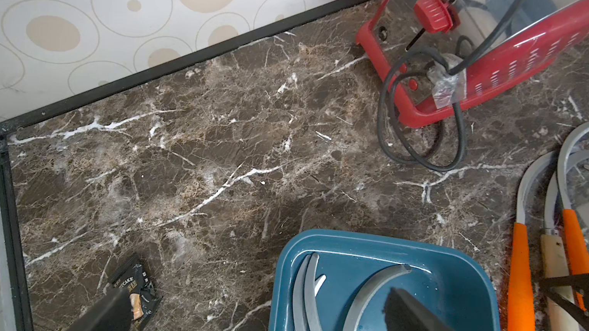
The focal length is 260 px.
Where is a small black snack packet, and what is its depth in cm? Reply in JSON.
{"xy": [129, 278], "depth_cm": 34.1}
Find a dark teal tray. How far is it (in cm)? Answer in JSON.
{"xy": [448, 281], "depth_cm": 33.5}
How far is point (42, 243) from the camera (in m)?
0.373
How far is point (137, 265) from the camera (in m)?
0.349
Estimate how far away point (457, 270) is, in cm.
31.1
